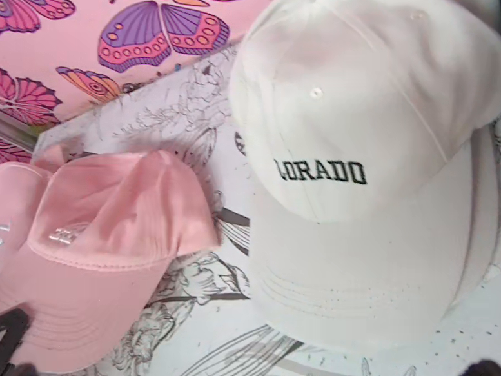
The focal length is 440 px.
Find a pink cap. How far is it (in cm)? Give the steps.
Pixel: (123, 215)
Edge pixels: (37, 210), (141, 312)
Apparent size = sqrt((141 - 37)**2 + (312 - 210)**2) = 146 px
Actual size ~ 12.8 cm
Distance = focal length * actual size / apparent size = 440 * 12.8 / 146 = 38.6 cm
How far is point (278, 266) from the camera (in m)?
0.329
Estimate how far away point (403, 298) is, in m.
0.258
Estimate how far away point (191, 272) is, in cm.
40.4
